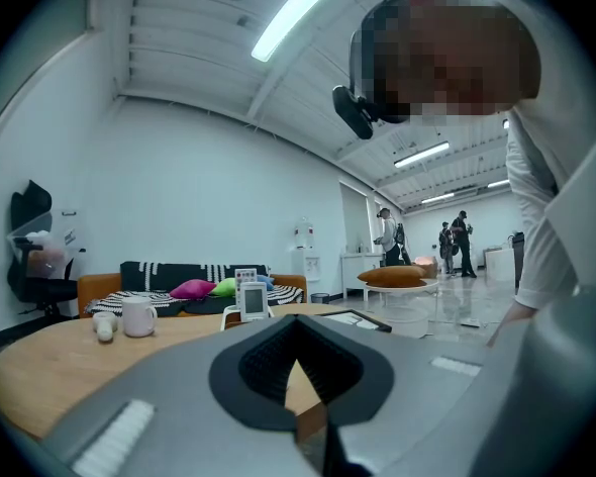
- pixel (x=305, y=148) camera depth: 2.50 m
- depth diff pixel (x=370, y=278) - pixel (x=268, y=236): -0.69 m
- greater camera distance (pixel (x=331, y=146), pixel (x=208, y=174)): pixel (x=331, y=146)
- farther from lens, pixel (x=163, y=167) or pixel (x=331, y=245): pixel (x=331, y=245)
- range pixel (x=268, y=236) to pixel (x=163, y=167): 1.49 m
